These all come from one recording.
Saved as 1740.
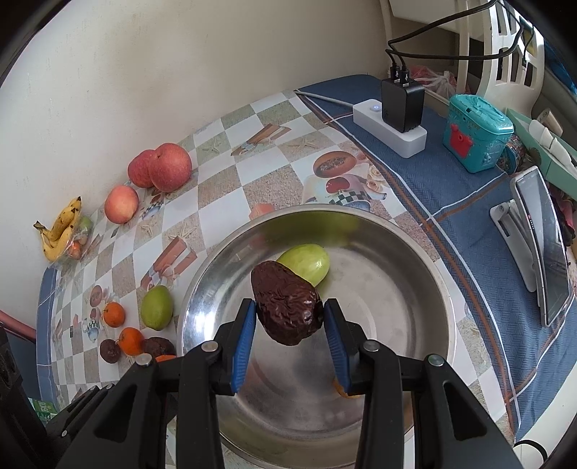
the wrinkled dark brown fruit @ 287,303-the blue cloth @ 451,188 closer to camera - the wrinkled dark brown fruit
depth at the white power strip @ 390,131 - 9.0 inches
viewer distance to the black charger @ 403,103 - 7.1 inches
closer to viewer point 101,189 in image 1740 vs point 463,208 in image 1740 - point 463,208 in image 1740
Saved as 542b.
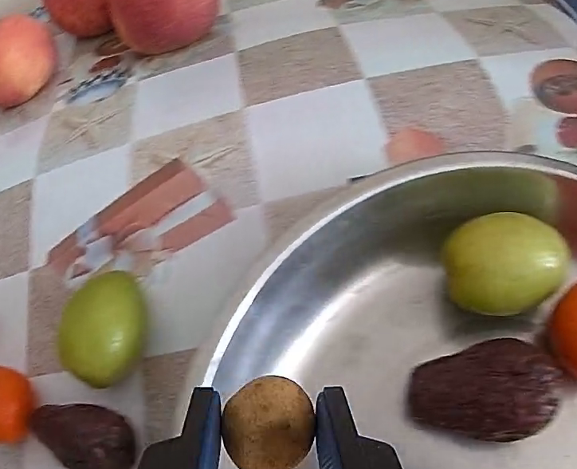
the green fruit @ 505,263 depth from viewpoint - 6.3 inches
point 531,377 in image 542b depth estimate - 5.5 inches
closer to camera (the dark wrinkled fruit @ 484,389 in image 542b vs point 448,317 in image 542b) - the dark wrinkled fruit @ 484,389 in image 542b
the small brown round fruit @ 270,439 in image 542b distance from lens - 4.2 inches
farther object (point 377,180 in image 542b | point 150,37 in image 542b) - point 150,37 in image 542b
